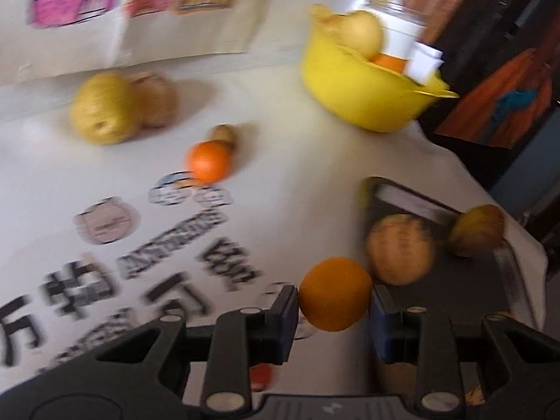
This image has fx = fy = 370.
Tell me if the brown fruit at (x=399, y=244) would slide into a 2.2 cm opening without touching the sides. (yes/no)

No

